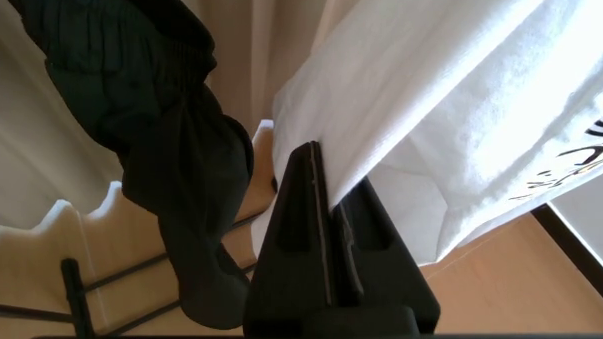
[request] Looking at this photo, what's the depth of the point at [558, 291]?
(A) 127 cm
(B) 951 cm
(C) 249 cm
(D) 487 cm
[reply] (A) 127 cm
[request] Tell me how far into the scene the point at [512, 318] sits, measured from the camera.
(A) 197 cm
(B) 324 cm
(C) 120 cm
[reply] (C) 120 cm
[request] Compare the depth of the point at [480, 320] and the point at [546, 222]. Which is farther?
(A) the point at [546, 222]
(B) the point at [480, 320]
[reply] (A) the point at [546, 222]
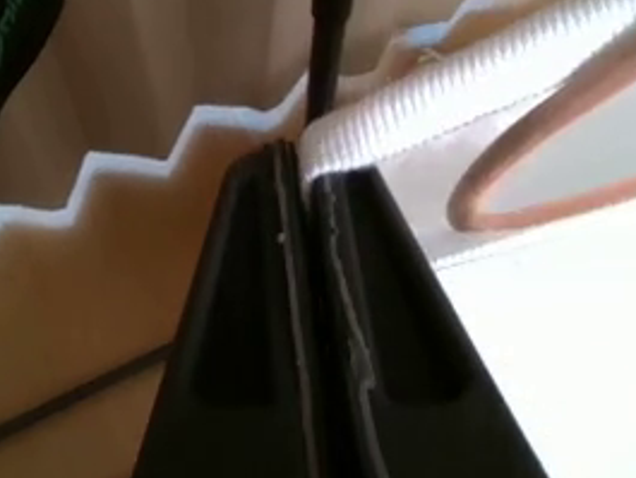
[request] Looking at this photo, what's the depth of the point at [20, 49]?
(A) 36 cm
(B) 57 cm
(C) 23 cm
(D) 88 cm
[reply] (B) 57 cm
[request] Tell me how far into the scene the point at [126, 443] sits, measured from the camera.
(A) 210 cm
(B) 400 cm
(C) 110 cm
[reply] (C) 110 cm
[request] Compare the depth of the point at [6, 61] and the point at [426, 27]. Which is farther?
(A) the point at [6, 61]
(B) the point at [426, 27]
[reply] (B) the point at [426, 27]
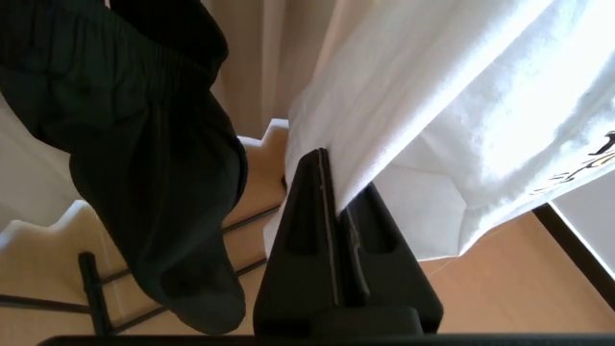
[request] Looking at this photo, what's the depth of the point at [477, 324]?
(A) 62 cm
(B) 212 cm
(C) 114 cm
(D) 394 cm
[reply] (C) 114 cm
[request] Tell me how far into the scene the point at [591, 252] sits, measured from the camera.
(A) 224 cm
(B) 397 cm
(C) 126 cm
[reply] (C) 126 cm
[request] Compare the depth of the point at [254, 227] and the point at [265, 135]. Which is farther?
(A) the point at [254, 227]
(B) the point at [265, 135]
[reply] (B) the point at [265, 135]
